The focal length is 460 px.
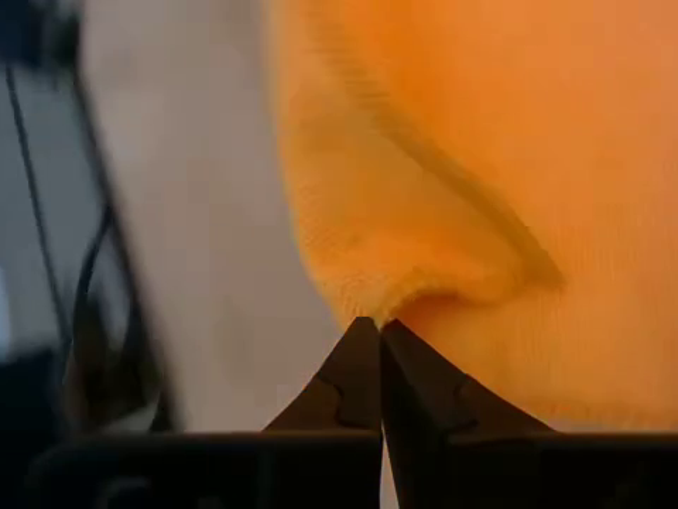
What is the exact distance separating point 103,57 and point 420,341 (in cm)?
31.7

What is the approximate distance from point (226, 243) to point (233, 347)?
0.05 meters

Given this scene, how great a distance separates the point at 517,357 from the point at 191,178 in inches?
7.63

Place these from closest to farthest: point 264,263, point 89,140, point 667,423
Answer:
1. point 667,423
2. point 264,263
3. point 89,140

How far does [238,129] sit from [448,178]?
128mm

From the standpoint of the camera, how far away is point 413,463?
0.07 meters

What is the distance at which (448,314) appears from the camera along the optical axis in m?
0.16

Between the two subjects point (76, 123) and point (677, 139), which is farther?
point (76, 123)

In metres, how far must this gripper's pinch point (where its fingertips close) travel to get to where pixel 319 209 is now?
0.06

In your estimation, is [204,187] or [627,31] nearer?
[627,31]

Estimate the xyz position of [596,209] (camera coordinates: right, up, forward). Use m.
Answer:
(0.082, 0.014, 0.143)

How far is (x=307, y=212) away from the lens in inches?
6.02

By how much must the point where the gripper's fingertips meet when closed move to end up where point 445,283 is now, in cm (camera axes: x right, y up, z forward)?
(2.1, 1.0, 3.2)

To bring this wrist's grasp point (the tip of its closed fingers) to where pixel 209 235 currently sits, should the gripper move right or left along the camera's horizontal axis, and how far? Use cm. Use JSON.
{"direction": "left", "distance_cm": 8.2}

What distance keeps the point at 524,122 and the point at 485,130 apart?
13 millimetres

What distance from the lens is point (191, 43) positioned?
0.26 meters

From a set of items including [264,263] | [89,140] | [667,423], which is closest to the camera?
[667,423]

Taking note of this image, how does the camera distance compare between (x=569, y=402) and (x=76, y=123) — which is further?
(x=76, y=123)

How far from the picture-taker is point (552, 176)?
0.15m

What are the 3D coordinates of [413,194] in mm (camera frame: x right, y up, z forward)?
(25, 20, 153)

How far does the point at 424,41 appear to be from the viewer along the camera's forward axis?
170mm

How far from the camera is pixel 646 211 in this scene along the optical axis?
0.14 metres

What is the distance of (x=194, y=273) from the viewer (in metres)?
0.26

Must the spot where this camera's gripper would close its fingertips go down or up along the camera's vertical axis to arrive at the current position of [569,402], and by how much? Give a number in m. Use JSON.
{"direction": "down", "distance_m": 0.028}

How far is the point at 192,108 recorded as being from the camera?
0.26m

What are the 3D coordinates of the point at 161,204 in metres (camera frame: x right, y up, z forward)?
(-0.105, 0.030, 0.273)

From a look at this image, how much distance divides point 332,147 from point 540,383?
0.342ft
